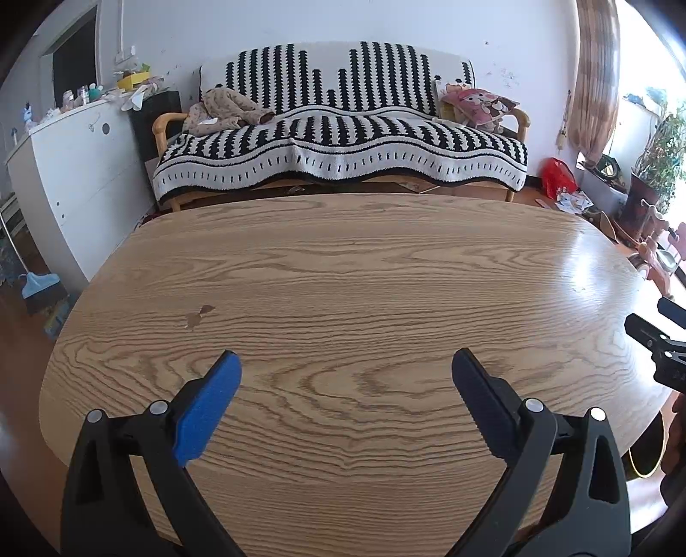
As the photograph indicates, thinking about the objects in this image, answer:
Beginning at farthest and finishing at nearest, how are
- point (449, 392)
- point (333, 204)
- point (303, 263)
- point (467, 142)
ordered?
point (467, 142) → point (333, 204) → point (303, 263) → point (449, 392)

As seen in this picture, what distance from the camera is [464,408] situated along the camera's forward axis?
19.7 cm

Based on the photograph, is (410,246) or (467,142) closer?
(410,246)

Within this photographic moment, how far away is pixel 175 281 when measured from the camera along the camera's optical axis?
0.319 meters

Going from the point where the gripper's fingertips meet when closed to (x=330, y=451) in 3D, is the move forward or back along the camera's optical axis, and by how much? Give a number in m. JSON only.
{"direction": "forward", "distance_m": 0.046}

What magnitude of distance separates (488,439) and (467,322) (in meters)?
0.220

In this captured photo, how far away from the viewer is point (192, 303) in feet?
0.953

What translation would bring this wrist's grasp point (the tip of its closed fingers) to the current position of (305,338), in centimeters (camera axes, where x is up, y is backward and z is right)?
(-2.5, -12.8, -3.8)

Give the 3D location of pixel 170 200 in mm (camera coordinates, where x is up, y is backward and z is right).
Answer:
(352, -963, -780)

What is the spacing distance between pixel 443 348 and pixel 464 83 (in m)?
1.624

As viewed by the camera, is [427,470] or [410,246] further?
[410,246]

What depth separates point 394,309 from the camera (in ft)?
0.936

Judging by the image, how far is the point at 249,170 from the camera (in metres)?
0.875

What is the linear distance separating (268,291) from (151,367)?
0.169m

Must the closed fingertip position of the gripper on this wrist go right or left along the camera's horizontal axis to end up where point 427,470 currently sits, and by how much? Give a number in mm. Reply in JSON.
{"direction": "right", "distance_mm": 66}

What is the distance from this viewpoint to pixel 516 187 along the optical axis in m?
0.988

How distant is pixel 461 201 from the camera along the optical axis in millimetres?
485

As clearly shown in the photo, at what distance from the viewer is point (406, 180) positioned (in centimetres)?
98.8

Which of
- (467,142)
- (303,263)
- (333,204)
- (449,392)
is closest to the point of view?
(449,392)

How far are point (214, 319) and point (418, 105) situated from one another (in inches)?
57.70

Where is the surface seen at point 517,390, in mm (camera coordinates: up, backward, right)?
(-111, -201, 171)

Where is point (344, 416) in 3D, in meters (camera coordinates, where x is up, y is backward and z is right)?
(-0.115, -0.200, 0.000)

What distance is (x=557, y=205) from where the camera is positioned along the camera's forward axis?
1591 millimetres

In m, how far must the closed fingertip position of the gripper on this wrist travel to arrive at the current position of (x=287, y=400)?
0.118

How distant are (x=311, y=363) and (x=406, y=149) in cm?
89.3

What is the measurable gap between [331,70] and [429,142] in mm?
741

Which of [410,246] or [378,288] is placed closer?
[378,288]
